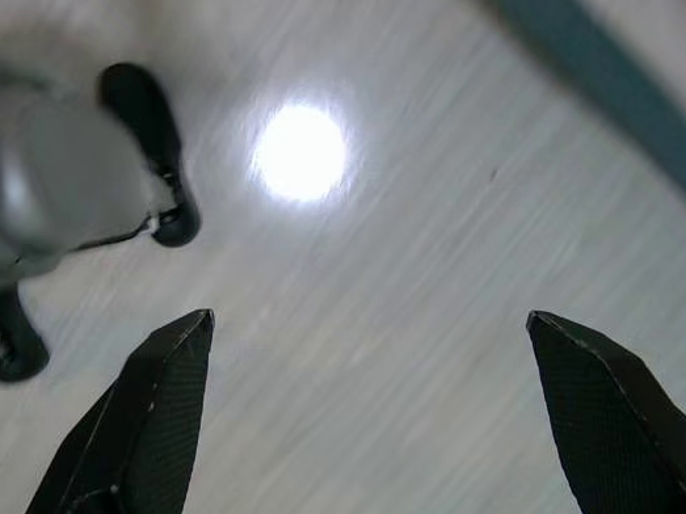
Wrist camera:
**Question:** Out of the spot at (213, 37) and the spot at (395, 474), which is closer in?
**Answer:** The spot at (213, 37).

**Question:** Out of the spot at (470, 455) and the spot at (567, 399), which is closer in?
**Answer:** The spot at (567, 399).

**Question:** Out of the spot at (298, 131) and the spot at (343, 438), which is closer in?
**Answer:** The spot at (298, 131).

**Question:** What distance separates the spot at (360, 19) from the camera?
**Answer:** ~55.7 cm.

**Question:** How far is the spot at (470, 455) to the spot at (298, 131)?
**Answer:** ~48.6 cm.

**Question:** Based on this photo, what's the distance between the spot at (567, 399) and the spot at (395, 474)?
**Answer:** ~67.6 cm.

